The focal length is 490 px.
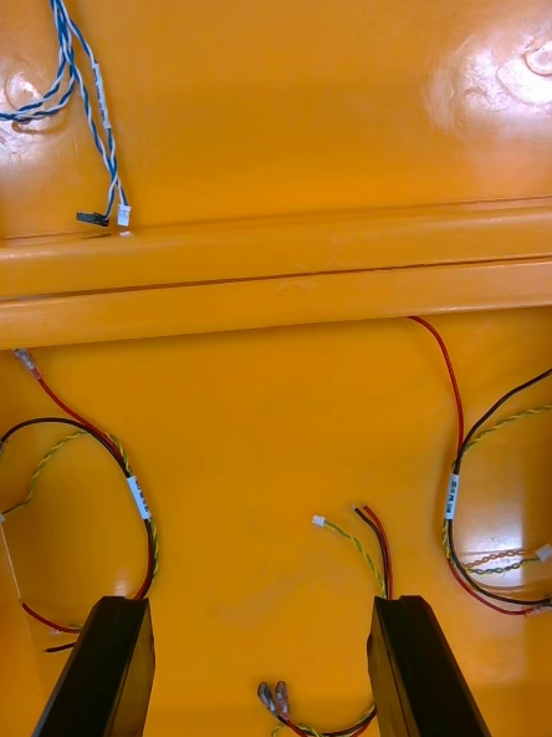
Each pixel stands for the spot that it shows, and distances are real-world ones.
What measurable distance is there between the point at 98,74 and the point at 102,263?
0.312 feet

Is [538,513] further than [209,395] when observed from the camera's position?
Yes

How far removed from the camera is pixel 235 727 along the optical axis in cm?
28.3

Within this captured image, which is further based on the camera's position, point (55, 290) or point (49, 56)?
point (49, 56)

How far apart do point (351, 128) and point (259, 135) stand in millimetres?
38

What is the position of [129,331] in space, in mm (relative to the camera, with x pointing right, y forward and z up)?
(-46, 155, 12)

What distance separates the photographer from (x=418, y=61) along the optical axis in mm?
196

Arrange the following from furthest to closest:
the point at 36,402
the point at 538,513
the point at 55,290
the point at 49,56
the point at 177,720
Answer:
1. the point at 177,720
2. the point at 538,513
3. the point at 36,402
4. the point at 49,56
5. the point at 55,290

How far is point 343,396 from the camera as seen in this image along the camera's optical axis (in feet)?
0.760

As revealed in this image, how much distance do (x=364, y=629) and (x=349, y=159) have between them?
0.783 ft

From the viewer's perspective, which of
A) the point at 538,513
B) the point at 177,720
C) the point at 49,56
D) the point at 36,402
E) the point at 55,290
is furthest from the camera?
the point at 177,720

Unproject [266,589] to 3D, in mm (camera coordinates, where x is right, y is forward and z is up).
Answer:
(-5, 258, -117)

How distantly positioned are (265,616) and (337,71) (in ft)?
0.861

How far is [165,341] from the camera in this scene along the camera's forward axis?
22.1 centimetres

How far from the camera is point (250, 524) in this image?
0.247 metres

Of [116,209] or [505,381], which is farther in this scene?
[505,381]

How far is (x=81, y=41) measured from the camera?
0.612 ft

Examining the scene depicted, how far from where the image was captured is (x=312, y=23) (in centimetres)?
19.1

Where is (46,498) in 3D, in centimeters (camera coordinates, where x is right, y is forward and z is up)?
(-11.4, 23.8, -6.4)

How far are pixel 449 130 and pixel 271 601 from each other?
0.241 m

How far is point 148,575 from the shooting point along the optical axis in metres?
0.250

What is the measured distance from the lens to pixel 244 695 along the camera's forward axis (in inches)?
10.88

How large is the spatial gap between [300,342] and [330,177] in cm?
7.2
